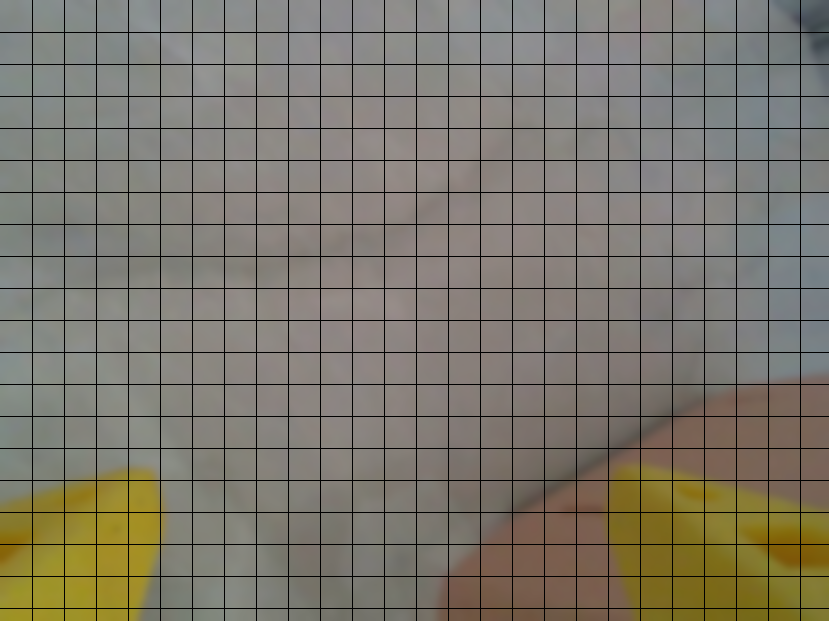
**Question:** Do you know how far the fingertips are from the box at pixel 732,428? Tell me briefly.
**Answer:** The fingertips are 0.205 m from the box at pixel 732,428.

